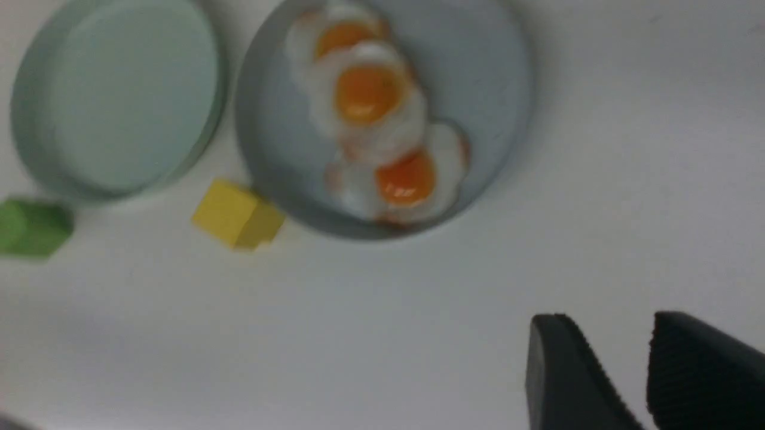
1. Looking at the yellow cube, how wide is it? Reply in plain English.
Roughly 1.9 inches.
2. how far is it the green block at pixel (33, 227) to the yellow cube at pixel (236, 213)
Reply in plain English.
My estimate is 6.5 inches.
3. In terms of depth, which comes first from the camera: the green block or the yellow cube? Reply in plain English.
The yellow cube is closest.
